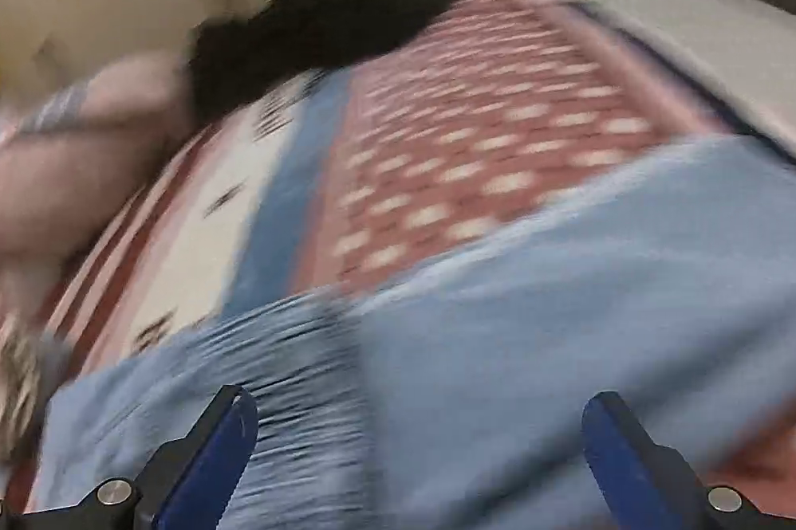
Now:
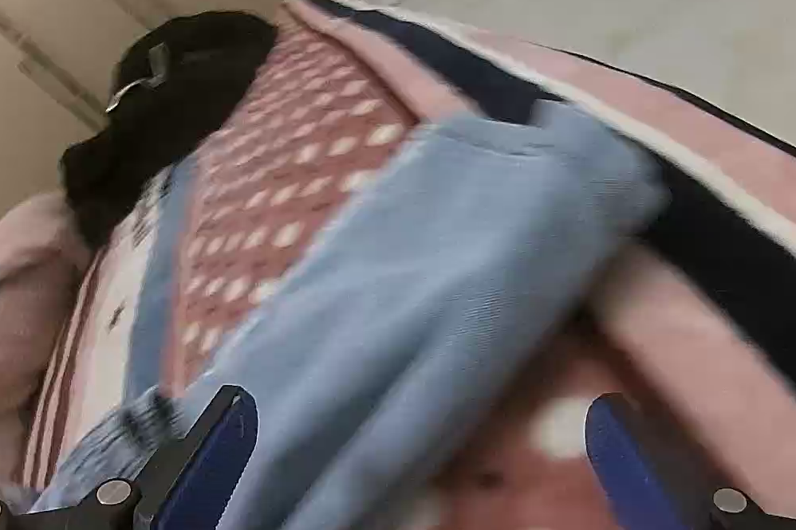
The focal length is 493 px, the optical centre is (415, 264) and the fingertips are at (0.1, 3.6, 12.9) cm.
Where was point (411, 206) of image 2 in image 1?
[694, 204]
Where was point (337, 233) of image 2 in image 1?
[594, 202]
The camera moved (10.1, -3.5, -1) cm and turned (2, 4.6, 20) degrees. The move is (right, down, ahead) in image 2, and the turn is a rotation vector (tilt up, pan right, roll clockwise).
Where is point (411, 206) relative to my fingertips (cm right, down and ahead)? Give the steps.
In image 1: (694, 204)
Lens distortion: too large to triangulate
Estimated depth ≈ 21.8 cm
Right of the camera = (x - centre x) × depth / focal length = (411 - 415) × 21.8 / 493 = -0.2 cm
Down from the camera = (y - centre y) × depth / focal length = (206 - 264) × 21.8 / 493 = -2.6 cm
Offset = (right, down, depth) - fingertips = (-0.2, -2.6, 21.8) - (0.1, 3.6, 12.9) = (-0.3, -6.2, 8.9) cm
Between the fingers? no
